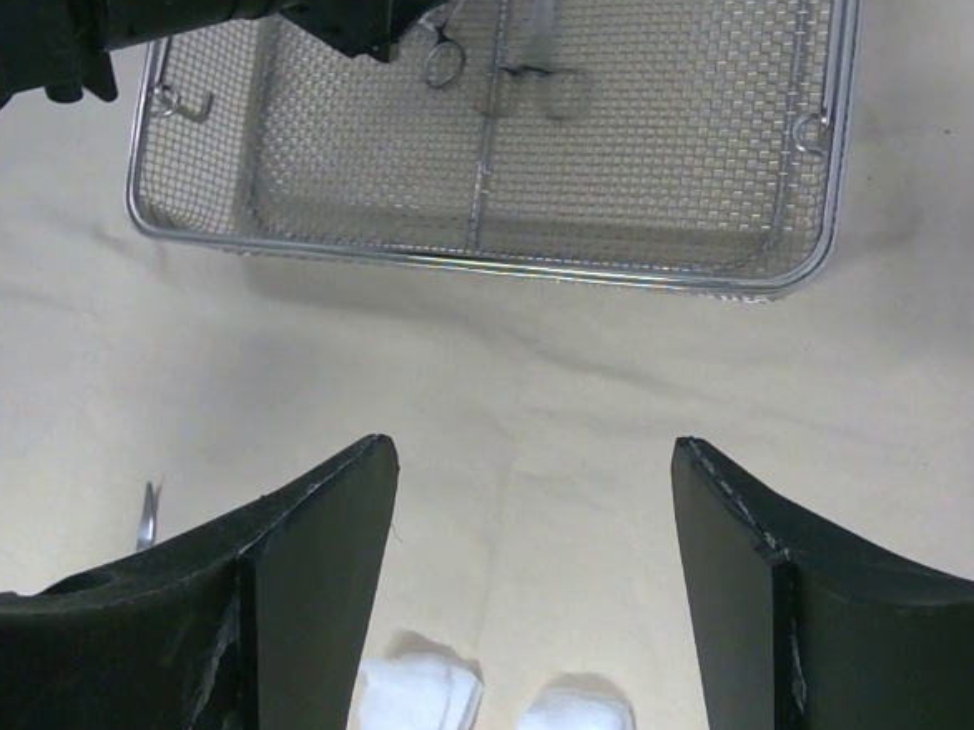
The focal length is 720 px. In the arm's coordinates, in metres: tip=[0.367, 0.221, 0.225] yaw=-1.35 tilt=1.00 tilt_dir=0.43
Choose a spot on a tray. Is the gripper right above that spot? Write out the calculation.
Tray: at (306, 157)
Going straight down, the gripper lands at: (690, 439)
Error right in the image ≈ -0.218 m
Error up in the image ≈ 0.164 m
Image right, in the arm's axes = (cos(yaw), sin(yaw)) = (cos(-1.35), sin(-1.35)) = (0.219, -0.976)
Image up, in the arm's axes = (-sin(yaw), cos(yaw)) = (0.976, 0.219)
Move = error right · image right + error up · image up = -0.218 · (0.219, -0.976) + 0.164 · (0.976, 0.219) = (0.112, 0.249) m
Target = tip + move = (0.367, 0.221) + (0.112, 0.249) = (0.479, 0.470) m
Length of the move = √(0.112² + 0.249²) = 0.273 m
Lined up (within 0.02 m)? 0.273 ≥ 0.02, so no
